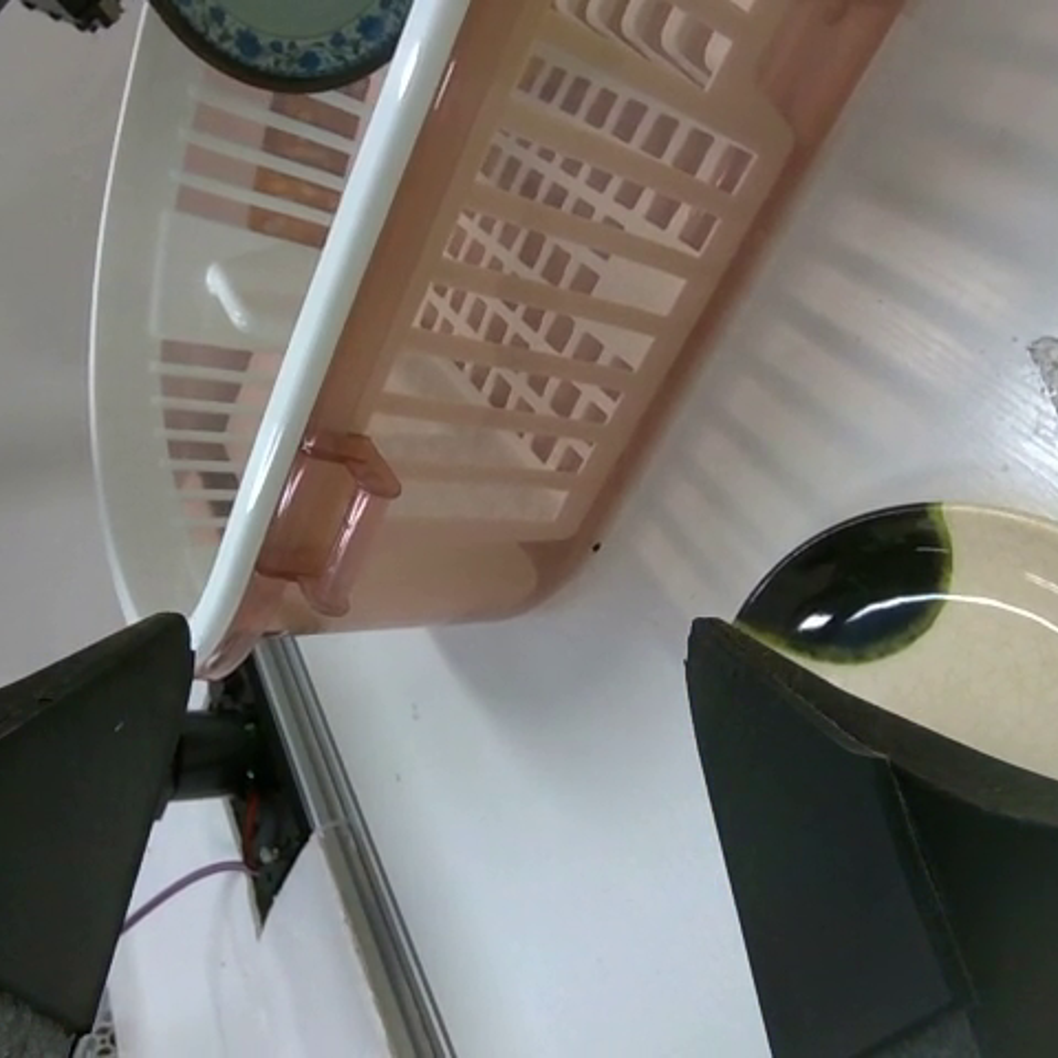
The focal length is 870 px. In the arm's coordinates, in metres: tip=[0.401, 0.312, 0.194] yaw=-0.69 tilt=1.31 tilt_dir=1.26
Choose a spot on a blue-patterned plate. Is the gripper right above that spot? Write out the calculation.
Blue-patterned plate: at (285, 45)
Going straight down, the gripper lands at: (937, 674)
Gap right in the picture ≈ -0.194 m
Gap up in the picture ≈ 0.291 m
Picture right, in the arm's axes = (cos(yaw), sin(yaw)) = (cos(-0.69), sin(-0.69)) = (0.771, -0.637)
Picture up, in the arm's axes = (-sin(yaw), cos(yaw)) = (0.637, 0.771)
Move = gap right * picture right + gap up * picture up = -0.194 * (0.771, -0.637) + 0.291 * (0.637, 0.771) = (0.036, 0.348) m
New position = tip + move = (0.401, 0.312) + (0.036, 0.348) = (0.437, 0.660) m
Length of the move = sqrt(0.036^2 + 0.348^2) = 0.350 m
Lined up (within 0.02 m)? 0.350 >= 0.02, so no
